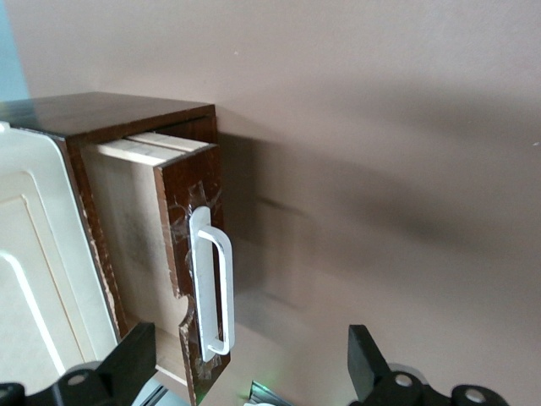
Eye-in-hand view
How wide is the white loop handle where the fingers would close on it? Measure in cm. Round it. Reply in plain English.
It's about 4 cm across.
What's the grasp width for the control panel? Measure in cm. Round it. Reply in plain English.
I don't see the control panel anywhere in the frame.
